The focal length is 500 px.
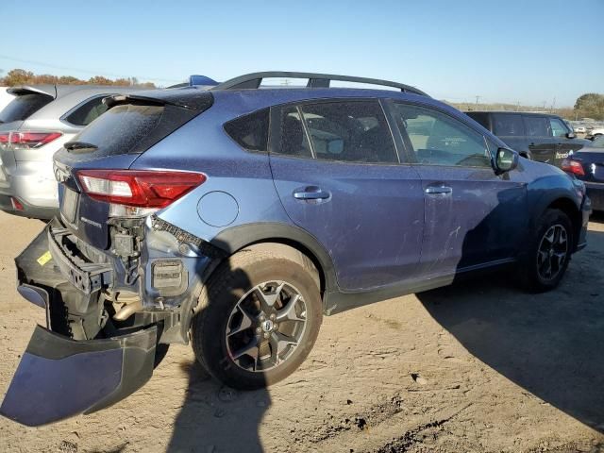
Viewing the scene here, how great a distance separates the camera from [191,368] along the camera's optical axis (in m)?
3.25

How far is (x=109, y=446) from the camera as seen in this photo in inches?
98.3

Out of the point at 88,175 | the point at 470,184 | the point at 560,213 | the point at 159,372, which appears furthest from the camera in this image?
the point at 560,213

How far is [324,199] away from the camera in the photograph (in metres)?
3.01

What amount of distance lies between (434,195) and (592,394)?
1.57 meters

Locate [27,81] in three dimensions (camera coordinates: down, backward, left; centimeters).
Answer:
(-923, -3156, 1747)

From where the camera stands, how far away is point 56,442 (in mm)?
2527

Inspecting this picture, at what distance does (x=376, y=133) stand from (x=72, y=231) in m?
2.09

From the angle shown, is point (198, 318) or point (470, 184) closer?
point (198, 318)

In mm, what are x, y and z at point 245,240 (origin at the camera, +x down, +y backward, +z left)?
(76, -2754, 312)

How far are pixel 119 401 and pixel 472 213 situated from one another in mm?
2772

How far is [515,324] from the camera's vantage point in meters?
4.02

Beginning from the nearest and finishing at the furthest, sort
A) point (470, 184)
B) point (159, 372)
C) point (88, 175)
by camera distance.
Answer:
point (88, 175) < point (159, 372) < point (470, 184)

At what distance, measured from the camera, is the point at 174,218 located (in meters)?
2.55

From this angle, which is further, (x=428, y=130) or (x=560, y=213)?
(x=560, y=213)

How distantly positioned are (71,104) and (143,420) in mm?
4124

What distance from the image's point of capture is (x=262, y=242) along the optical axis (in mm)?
2910

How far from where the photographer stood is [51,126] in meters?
5.26

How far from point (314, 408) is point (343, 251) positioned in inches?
37.9

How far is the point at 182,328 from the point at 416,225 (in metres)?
1.74

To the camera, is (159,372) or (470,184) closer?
(159,372)

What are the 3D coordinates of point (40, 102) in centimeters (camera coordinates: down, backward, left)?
(-139, -554, 293)

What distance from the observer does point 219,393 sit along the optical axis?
2.97 meters
